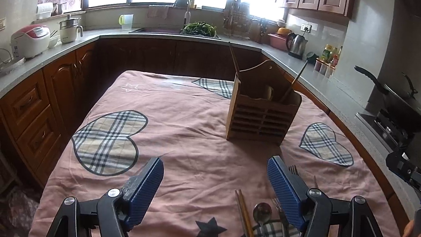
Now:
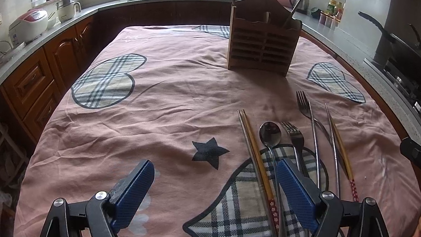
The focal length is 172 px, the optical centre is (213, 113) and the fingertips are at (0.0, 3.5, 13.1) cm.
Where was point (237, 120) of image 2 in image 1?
[234, 199]
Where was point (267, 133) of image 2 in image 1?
[260, 213]
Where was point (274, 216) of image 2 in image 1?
out of view
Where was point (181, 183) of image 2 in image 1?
out of view
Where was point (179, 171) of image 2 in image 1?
out of view
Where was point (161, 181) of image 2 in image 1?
out of view
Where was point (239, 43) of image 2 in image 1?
[240, 118]
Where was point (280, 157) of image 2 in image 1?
[269, 233]
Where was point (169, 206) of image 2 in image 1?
out of view
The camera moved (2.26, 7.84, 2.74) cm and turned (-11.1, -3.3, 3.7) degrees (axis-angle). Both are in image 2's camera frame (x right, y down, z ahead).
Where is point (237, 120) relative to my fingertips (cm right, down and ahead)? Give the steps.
Same point in image 1: (234, 199)
Lens distortion: too large to triangulate
Depth ~ 25.3 cm
Right of the camera = (x - centre x) * depth / focal length = (237 - 213) * 25.3 / 172 = 3.5 cm
Down from the camera = (y - centre y) * depth / focal length = (120 - 113) * 25.3 / 172 = 1.0 cm
Offset = (right, down, depth) - fingertips = (3.5, 1.0, 25.3) - (0.0, 3.5, 13.1) = (3.5, -2.5, 12.2) cm
Between the fingers? no
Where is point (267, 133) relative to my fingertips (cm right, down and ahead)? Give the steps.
Same point in image 1: (260, 213)
Lens distortion: too large to triangulate
Depth ~ 22.9 cm
Right of the camera ~ 7.5 cm
Down from the camera ~ 2.8 cm
Offset = (right, down, depth) - fingertips = (7.5, 2.8, 22.9) - (0.0, 3.5, 13.1) = (7.5, -0.7, 9.8) cm
Between the fingers? no
